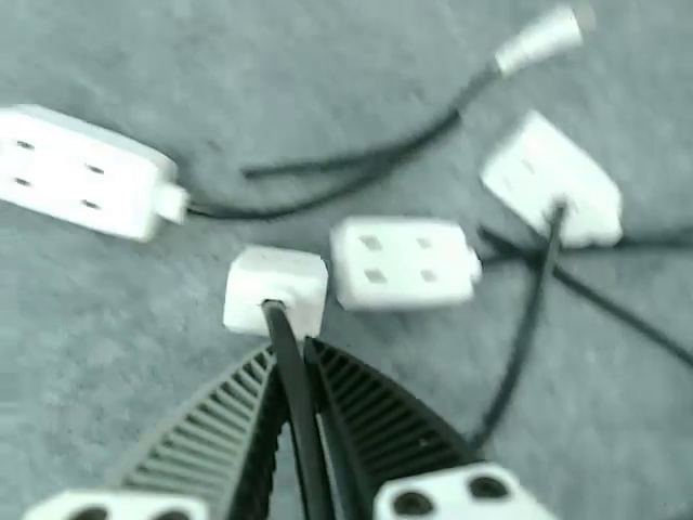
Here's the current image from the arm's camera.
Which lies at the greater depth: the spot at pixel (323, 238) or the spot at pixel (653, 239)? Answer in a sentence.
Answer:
The spot at pixel (653, 239) is farther.
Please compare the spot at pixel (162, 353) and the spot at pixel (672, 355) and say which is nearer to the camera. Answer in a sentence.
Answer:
The spot at pixel (162, 353) is closer to the camera.
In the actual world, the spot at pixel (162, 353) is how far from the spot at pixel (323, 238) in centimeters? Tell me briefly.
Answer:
Roughly 7.2 centimetres.
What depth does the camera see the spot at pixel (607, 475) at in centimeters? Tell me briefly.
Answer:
Estimated at 20.0 centimetres.
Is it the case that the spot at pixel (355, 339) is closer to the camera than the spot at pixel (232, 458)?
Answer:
no
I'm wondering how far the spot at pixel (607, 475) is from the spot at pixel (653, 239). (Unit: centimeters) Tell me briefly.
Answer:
Roughly 10.8 centimetres in a straight line.
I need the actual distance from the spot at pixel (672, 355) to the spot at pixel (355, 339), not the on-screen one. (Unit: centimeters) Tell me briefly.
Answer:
14.6 centimetres
